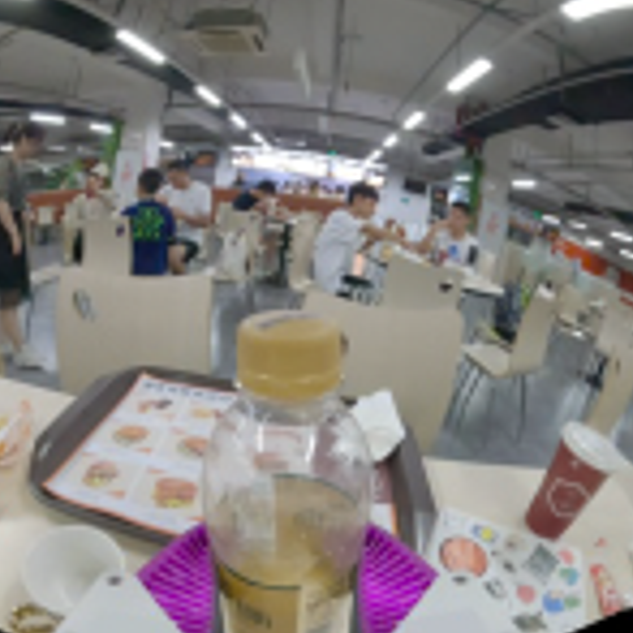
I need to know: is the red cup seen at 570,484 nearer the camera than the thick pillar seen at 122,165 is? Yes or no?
Yes

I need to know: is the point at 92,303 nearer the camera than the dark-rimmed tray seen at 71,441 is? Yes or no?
No

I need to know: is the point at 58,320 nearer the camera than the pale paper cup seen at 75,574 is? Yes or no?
No

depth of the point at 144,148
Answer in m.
6.082 meters

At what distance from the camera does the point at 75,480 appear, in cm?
30.0 centimeters

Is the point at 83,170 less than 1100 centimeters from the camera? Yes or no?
Yes

